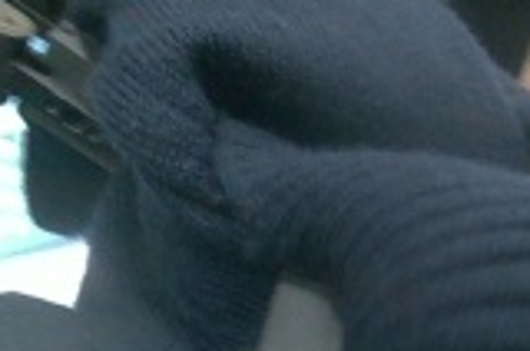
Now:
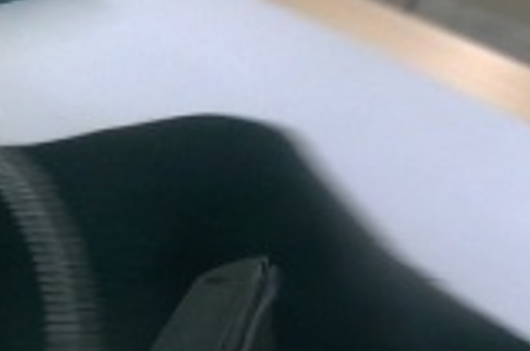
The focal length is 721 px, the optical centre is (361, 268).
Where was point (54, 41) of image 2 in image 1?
hidden
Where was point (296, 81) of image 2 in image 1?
out of view
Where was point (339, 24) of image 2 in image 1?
out of view
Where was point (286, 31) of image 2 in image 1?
out of view
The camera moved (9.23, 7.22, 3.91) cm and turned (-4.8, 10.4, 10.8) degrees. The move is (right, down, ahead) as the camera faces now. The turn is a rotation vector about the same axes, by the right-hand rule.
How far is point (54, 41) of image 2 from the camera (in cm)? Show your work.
Same point in image 1: hidden, so can't triangulate
Depth by eye ≈ 39.6 cm
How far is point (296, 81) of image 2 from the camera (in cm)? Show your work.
Same point in image 1: out of view, so can't triangulate
Depth by eye ≈ 39.4 cm
